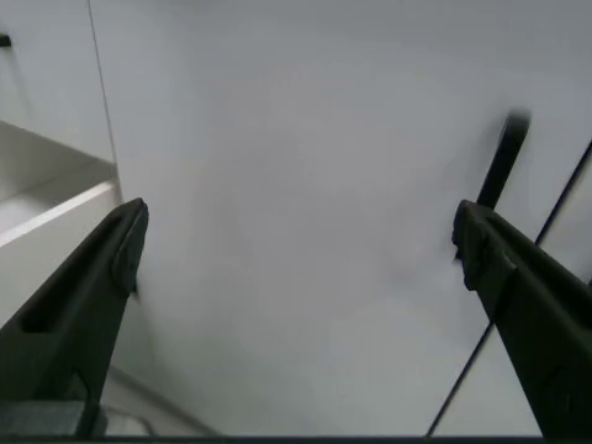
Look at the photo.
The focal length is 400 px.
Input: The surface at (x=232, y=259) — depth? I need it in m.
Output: 0.399 m from the camera.
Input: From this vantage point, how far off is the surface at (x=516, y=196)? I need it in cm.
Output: Somewhere near 24.6 cm.
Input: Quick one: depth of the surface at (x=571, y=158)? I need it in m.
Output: 0.223 m.
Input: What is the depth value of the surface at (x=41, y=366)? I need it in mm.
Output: It's about 64 mm away.
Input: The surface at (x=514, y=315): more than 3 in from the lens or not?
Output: yes
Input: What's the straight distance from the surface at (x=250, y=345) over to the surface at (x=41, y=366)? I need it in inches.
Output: My estimate is 16.3 in.
